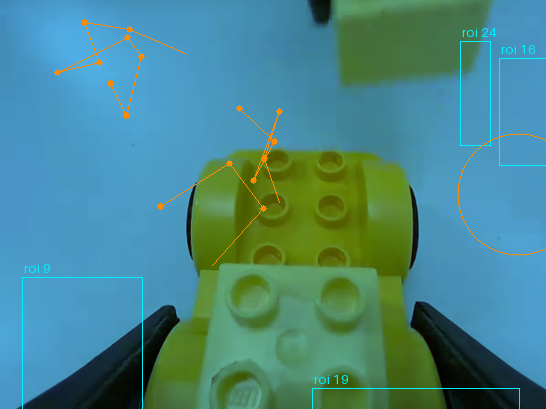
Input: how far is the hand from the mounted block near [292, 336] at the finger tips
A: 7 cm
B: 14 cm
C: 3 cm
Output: C
